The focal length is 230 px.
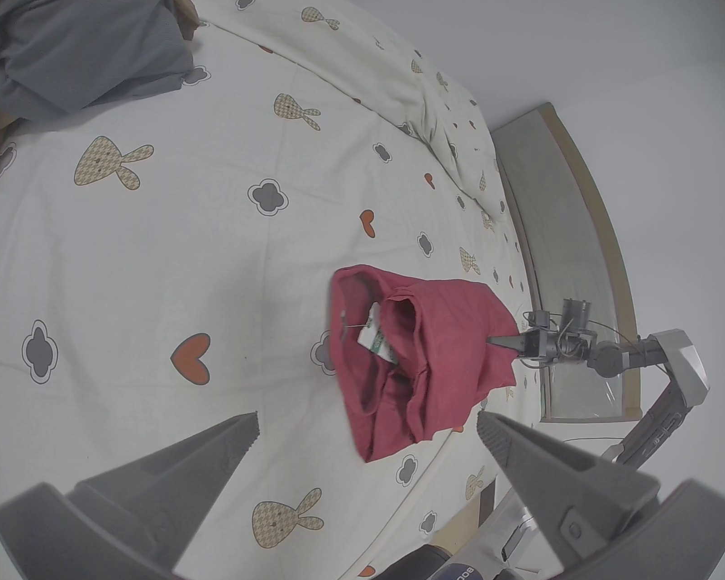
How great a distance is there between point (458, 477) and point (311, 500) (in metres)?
0.310

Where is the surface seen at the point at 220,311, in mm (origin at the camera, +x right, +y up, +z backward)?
(-129, -19, -193)

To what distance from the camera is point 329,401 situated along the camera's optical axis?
0.238m

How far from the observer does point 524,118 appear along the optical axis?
0.915 metres

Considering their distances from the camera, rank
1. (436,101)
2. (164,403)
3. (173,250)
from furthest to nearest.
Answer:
1. (436,101)
2. (173,250)
3. (164,403)

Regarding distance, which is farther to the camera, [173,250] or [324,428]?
[324,428]

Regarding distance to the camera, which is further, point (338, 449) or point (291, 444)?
point (338, 449)

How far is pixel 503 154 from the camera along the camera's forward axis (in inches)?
40.58

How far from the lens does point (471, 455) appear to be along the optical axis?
0.381 meters

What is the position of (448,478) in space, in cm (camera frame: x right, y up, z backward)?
(15.3, -33.2, -32.6)

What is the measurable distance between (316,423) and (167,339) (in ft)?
0.537

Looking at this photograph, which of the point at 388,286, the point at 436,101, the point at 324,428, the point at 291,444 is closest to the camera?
the point at 291,444

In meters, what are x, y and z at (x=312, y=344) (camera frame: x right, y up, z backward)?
(-0.053, -0.058, -0.243)

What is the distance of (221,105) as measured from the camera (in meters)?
0.229

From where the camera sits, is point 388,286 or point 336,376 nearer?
point 336,376

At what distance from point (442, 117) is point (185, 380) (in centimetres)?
69.2

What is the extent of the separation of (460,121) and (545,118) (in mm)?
649

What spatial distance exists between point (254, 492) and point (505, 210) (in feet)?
2.961

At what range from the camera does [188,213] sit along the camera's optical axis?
0.625 feet

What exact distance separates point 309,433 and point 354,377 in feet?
0.264

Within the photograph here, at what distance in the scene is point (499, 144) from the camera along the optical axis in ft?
3.419

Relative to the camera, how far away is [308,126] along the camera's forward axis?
31.3 centimetres

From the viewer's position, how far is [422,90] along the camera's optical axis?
42.8 cm
